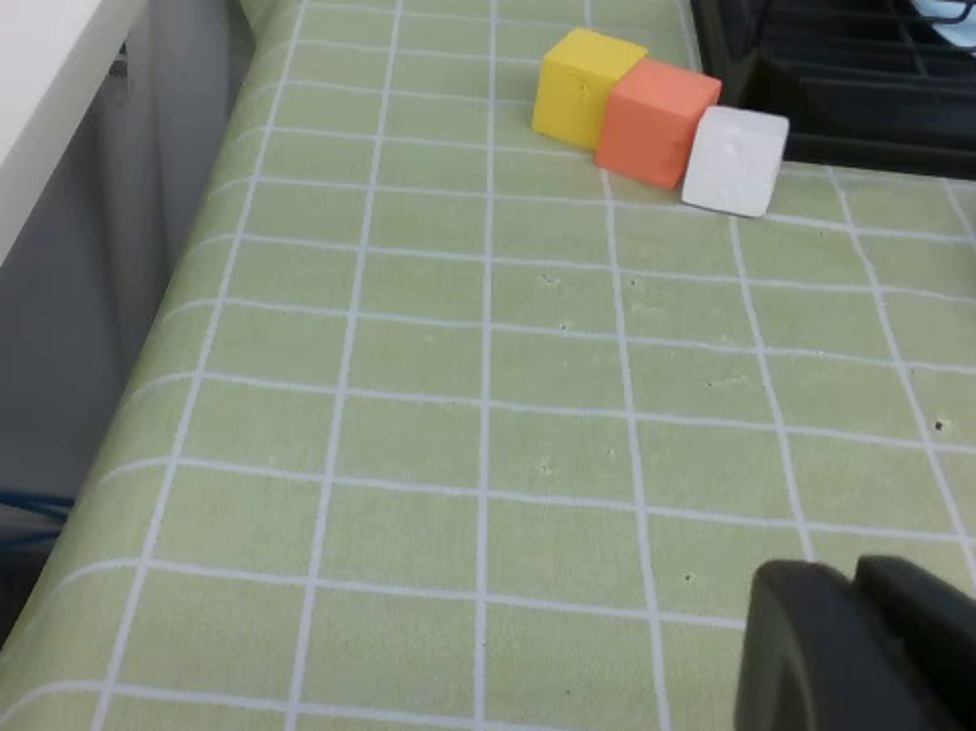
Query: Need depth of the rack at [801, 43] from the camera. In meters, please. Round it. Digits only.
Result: 0.55
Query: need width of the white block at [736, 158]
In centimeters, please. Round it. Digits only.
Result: 3
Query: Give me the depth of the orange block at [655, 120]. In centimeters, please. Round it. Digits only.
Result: 49
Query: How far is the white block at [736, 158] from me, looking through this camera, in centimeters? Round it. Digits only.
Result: 48
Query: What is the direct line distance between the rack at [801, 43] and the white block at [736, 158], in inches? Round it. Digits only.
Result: 4
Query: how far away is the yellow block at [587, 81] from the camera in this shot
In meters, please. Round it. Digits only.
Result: 0.51
